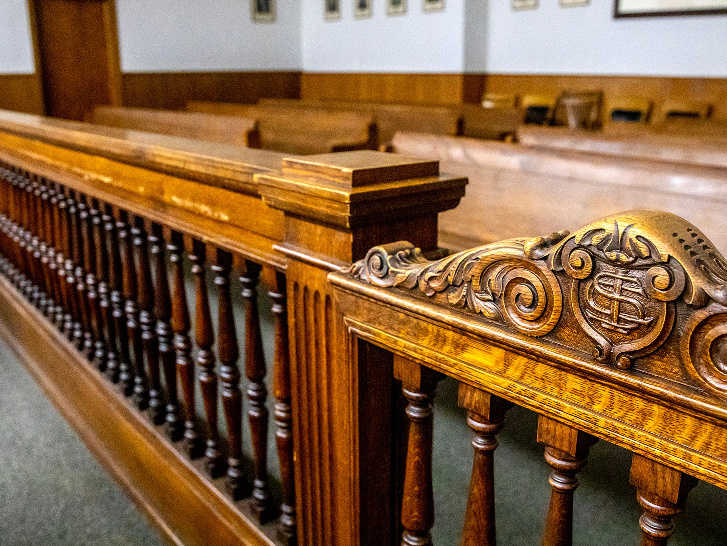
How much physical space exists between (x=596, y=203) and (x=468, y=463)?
84cm

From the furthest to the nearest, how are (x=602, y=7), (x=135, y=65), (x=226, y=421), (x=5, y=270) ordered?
(x=135, y=65)
(x=602, y=7)
(x=5, y=270)
(x=226, y=421)

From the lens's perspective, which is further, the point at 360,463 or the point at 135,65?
the point at 135,65

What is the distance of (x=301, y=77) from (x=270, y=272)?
941 centimetres

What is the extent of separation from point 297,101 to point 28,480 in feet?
20.4

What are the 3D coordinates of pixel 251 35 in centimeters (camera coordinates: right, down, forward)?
(-159, -335, 929)

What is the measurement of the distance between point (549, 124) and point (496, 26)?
1700 mm

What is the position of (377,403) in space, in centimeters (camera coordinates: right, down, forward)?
(2, 17, 87)

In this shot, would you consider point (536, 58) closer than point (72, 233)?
No

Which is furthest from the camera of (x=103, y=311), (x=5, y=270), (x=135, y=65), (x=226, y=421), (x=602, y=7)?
(x=135, y=65)

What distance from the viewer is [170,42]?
28.6ft

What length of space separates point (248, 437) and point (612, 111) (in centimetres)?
606

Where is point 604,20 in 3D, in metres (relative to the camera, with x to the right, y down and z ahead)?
(2.57, -2.68, 6.81)

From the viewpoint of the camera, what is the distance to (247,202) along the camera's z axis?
41.8 inches

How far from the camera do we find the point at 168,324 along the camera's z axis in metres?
1.54

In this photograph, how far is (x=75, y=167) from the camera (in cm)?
172

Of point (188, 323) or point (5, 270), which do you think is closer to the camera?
point (188, 323)

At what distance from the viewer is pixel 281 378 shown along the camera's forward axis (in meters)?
1.08

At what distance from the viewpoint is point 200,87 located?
904 cm

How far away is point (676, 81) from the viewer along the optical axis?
6486 millimetres

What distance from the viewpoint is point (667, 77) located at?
6.53 m

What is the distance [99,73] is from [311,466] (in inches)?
338

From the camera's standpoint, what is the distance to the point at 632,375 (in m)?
0.50
